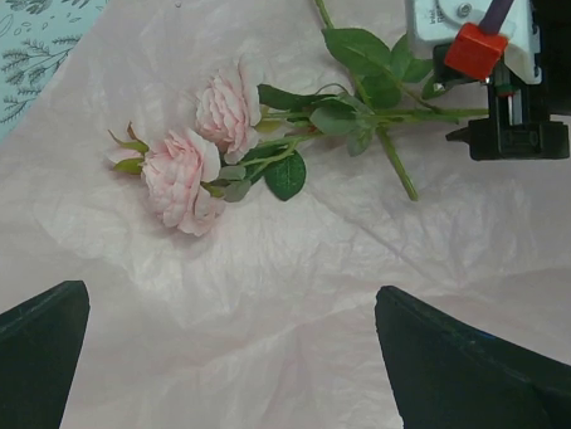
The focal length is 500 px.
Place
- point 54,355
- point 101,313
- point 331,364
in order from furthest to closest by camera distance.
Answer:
1. point 331,364
2. point 101,313
3. point 54,355

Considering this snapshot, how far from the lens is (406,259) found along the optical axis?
0.399 metres

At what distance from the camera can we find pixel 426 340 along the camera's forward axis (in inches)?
4.46

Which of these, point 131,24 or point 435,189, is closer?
point 131,24

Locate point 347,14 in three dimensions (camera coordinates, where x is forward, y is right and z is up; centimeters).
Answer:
(39.5, 4.7, 15.5)

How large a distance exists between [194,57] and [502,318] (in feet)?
1.017

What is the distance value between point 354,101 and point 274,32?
3.37 inches

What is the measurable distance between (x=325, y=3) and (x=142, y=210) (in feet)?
0.703

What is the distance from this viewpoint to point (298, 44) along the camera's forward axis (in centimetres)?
39.0

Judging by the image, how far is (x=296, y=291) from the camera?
0.387 meters

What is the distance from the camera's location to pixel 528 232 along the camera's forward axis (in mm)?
412

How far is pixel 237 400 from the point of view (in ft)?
1.185

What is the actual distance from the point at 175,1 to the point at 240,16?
52 millimetres

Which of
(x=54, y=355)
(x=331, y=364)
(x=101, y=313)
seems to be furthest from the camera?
(x=331, y=364)

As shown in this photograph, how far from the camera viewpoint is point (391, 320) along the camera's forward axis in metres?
0.137

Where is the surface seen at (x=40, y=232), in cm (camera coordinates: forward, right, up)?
(35.1, -18.3, -1.3)

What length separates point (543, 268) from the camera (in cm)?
41.3

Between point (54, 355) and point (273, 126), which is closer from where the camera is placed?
point (54, 355)

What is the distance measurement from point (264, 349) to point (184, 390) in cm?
6.9

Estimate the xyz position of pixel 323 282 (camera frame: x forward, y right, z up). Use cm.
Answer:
(39.0, 2.9, -5.3)

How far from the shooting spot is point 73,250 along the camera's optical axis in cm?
35.6

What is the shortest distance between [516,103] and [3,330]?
0.250 meters

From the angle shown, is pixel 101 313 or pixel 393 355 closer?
pixel 393 355
